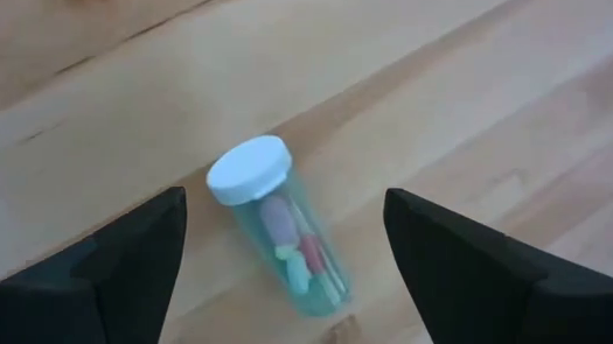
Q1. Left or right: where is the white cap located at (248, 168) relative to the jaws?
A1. left

